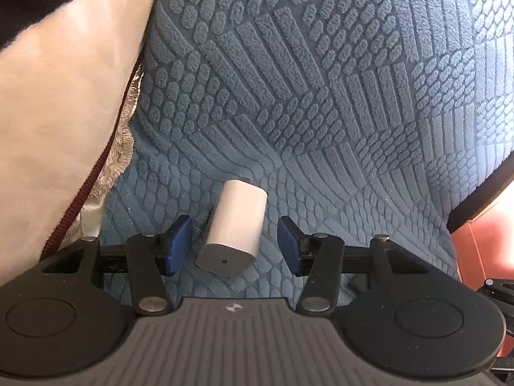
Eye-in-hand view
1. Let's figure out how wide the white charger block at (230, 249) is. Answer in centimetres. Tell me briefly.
My estimate is 2.7 centimeters.
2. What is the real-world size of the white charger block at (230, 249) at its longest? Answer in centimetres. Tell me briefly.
5.6 centimeters end to end.
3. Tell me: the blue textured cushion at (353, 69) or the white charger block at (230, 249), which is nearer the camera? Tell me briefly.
I'd say the white charger block.
